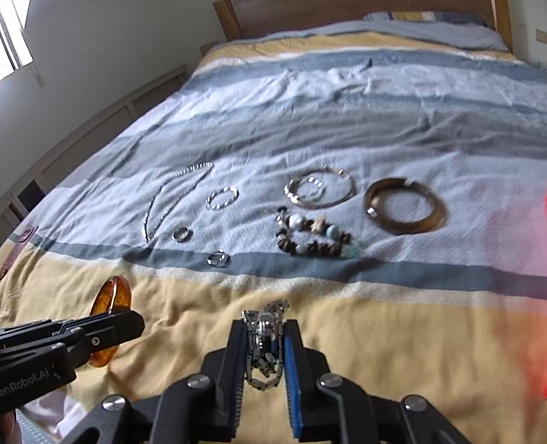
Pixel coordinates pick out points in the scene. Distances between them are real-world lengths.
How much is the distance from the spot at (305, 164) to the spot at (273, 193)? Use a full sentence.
The actual distance between the spot at (305, 164) and the spot at (273, 193) is close to 6.2 cm.
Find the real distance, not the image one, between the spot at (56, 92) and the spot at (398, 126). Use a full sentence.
The distance of the spot at (56, 92) from the spot at (398, 126) is about 155.9 cm.
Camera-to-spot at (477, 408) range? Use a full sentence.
The spot at (477, 408) appears at a camera distance of 10.1 cm.
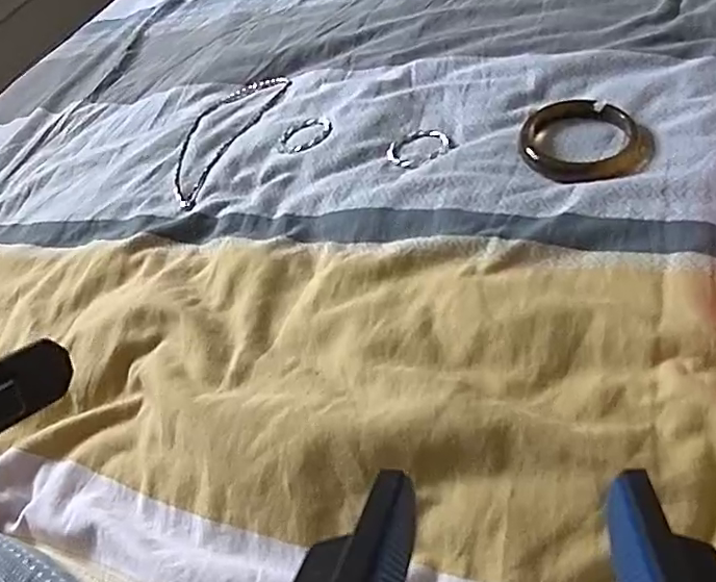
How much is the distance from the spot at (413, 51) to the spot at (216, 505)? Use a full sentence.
The actual distance between the spot at (413, 51) and the spot at (216, 505) is close to 38.5 cm.
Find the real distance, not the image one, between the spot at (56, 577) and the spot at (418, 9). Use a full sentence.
The distance of the spot at (56, 577) from the spot at (418, 9) is about 52.9 cm.
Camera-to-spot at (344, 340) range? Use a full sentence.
The spot at (344, 340) appears at a camera distance of 31.2 cm.
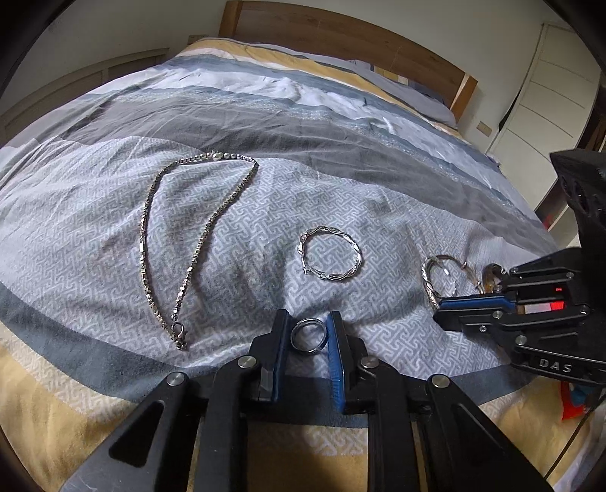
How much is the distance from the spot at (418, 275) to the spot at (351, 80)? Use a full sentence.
The actual distance between the spot at (418, 275) and the spot at (351, 80) is close to 116.3 cm.
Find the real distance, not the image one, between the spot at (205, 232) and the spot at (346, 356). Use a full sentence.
The distance of the spot at (205, 232) from the spot at (346, 356) is about 9.7 cm.
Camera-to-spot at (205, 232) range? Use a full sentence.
The spot at (205, 232) appears at a camera distance of 12.2 cm.
